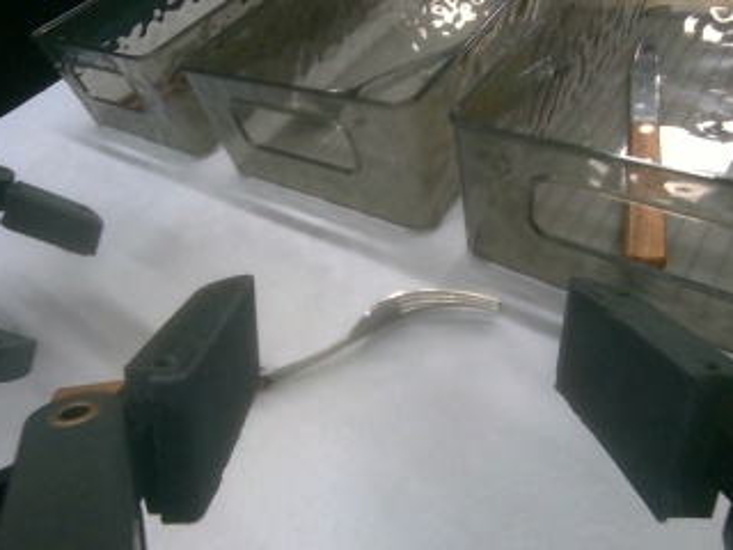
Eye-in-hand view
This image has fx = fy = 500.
Depth estimate for the spot at x=411, y=505, please. Report lengths in cm. Number only.

17.6

Estimate the distance from the camera to the spot at x=88, y=360. Report lengths in cm. Number only.

25.0

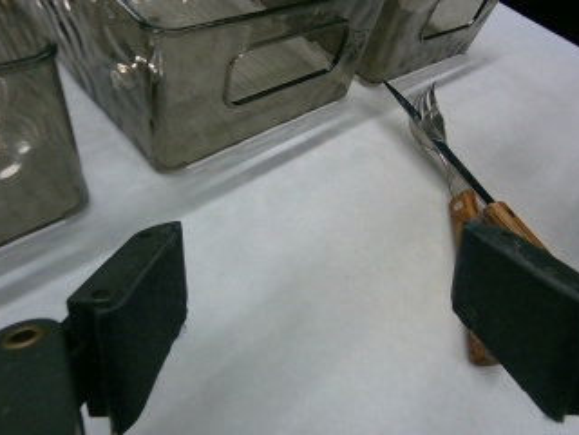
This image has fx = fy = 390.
Depth estimate for the spot at x=261, y=405, please. Report lengths in cm. Number only.

14.3

Estimate the distance from the camera to the spot at x=384, y=28. Report lengths in cm. Number only.

25.7

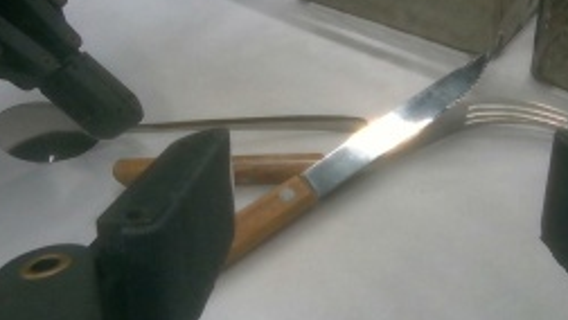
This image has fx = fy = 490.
Depth estimate for the spot at x=118, y=104, please. Report lengths in cm. Number only.

24.0

Estimate the distance from the camera to the spot at x=469, y=107. Report lengths in cm. Number only.

22.0

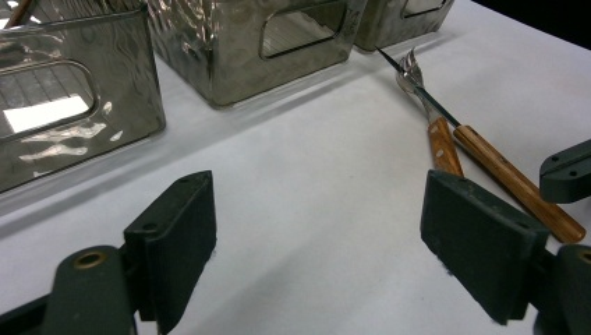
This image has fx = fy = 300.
Depth estimate for the spot at x=506, y=94, please. Report lengths in cm. Number only.

30.1

Estimate the distance from the camera to the spot at x=446, y=48. Report lengths in cm. Number only.

34.8

